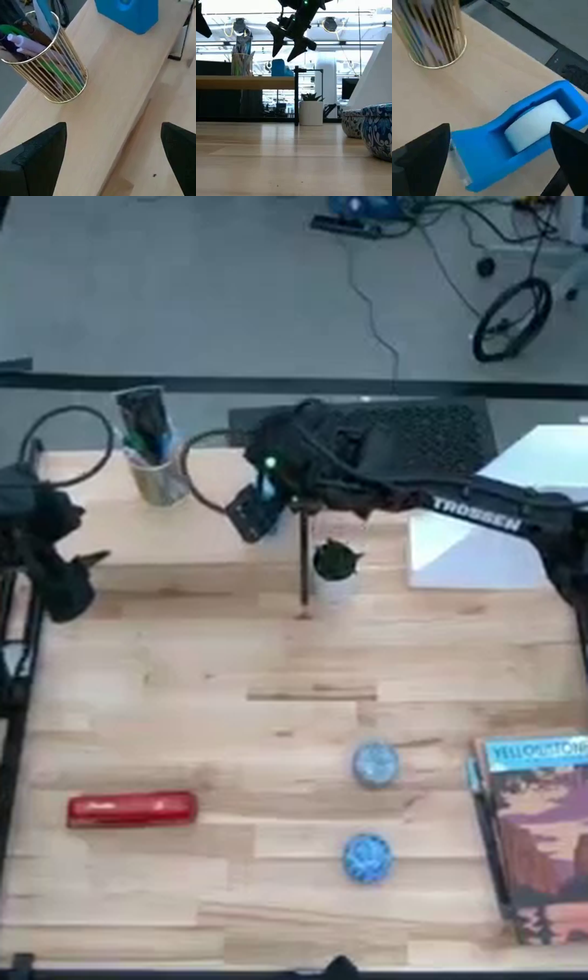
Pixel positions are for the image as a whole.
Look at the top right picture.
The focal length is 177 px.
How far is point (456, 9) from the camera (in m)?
0.19
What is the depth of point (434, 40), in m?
0.20
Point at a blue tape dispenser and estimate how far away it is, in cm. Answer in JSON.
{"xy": [526, 133], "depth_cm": 12.7}
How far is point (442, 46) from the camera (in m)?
0.21
